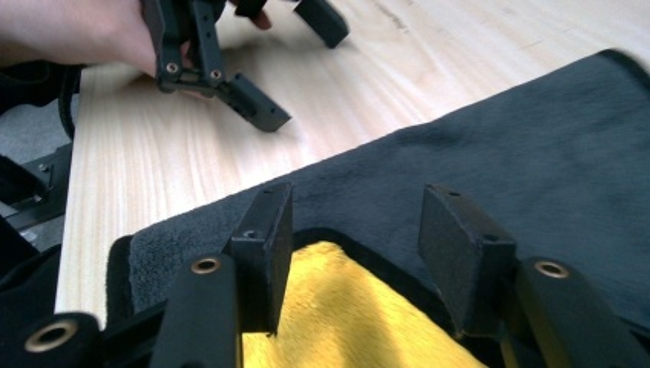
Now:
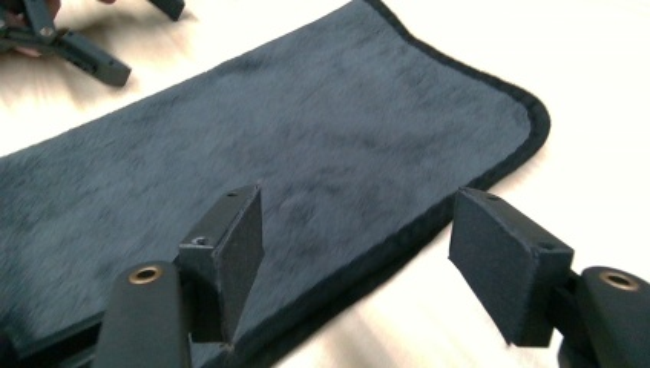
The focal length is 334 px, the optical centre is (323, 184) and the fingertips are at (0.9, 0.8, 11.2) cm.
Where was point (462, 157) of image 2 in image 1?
out of view
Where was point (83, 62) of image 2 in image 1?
[244, 108]
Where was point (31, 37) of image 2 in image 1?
[199, 79]
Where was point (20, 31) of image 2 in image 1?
[190, 73]
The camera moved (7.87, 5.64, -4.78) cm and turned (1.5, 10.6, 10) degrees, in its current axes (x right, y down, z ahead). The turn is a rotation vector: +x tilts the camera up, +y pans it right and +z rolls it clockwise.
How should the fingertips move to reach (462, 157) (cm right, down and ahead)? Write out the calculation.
In image 1: out of view, so can't triangulate
Depth ≈ 18.2 cm
Right of the camera = (x - centre x) · depth / focal length = (462 - 323) · 18.2 / 334 = 7.6 cm
Down from the camera = (y - centre y) · depth / focal length = (157 - 184) · 18.2 / 334 = -1.5 cm
From the fingertips = (right, down, depth) - fingertips = (7.6, -1.5, 18.2) - (0.9, 0.8, 11.2) = (6.7, -2.3, 7.0) cm
If I closed now, would that point be between the fingertips? no
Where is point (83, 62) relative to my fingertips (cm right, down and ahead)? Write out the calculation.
In image 1: (244, 108)
Lens distortion: small
Corrected for the turn = (244, 108) rotated by (-1.5, -10.6, -10) degrees = (163, 134)
Shift in x = 163 - 83 = 80 px
Pixels from centre = 163 - 323 = -160 px
Depth = (focal length · move right - pixels from centre · move ahead) / shift = (334 · 7.87 - (-160) · (-4.78)) / 80 = (2628.58 - 764.8) / 80 = 1863.78 / 80 = 23.3 cm
Right of the camera ≈ -17.0 cm
Down from the camera ≈ -8.6 cm
From the fingertips = (right, down, depth) - fingertips = (-17.0, -8.6, 23.3) - (0.9, 0.8, 11.2) = (-17.9, -9.4, 12.1) cm
If I closed now, would that point be between the fingertips? no
